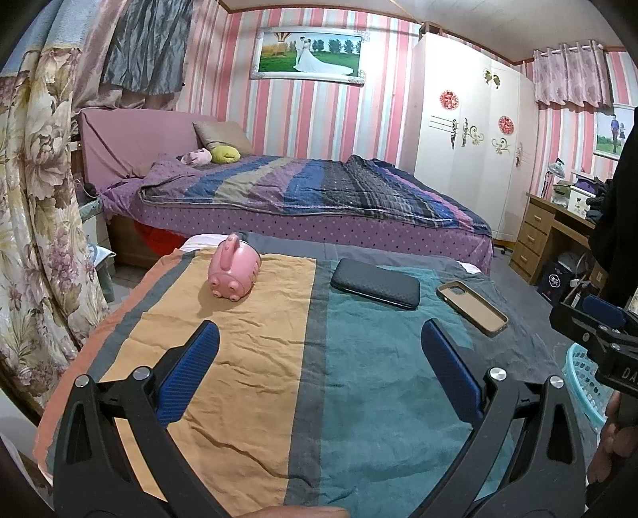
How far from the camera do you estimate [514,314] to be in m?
0.35

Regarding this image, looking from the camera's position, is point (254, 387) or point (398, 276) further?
point (398, 276)

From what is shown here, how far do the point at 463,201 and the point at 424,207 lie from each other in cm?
161.5

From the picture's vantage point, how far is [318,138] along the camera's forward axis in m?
2.67

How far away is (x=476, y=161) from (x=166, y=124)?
2.98 m

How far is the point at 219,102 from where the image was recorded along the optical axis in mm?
2480

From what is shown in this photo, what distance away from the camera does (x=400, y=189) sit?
1290 millimetres

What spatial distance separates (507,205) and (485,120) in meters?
0.97

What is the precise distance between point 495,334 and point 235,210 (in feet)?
3.16

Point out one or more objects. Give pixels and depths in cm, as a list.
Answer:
- tan phone case (473, 306): 38.7 cm
- black case (376, 284): 41.2 cm
- cloth-covered table (351, 379): 25.5 cm

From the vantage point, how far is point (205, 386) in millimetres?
213

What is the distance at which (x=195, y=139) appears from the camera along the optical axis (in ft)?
6.87

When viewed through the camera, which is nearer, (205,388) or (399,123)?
(205,388)

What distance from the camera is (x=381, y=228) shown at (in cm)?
96.6

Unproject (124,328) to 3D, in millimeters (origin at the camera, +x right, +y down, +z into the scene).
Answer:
(-265, 103, 247)

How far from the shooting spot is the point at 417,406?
219 millimetres

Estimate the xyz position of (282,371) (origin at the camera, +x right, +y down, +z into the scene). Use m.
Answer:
(-0.041, 0.134, 0.254)

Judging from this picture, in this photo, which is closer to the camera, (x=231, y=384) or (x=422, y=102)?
(x=231, y=384)
